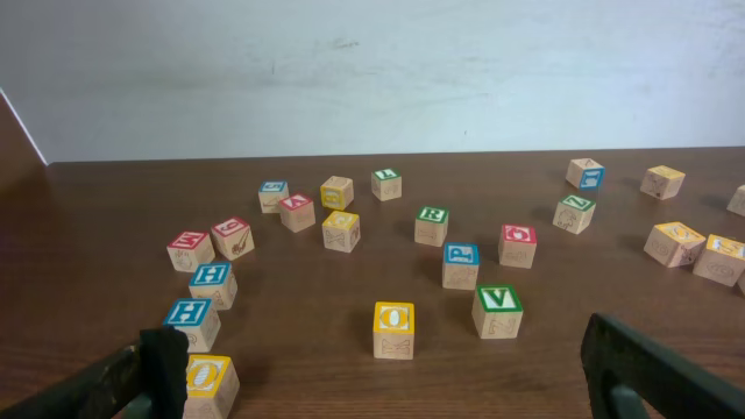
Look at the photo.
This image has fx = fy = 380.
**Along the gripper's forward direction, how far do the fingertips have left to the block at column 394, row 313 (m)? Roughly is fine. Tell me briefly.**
About 0.16 m.

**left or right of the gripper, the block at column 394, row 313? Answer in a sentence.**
That's right.

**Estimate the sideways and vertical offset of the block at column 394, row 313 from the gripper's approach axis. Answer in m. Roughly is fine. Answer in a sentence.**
Move the gripper 0.02 m right and 0.13 m down.

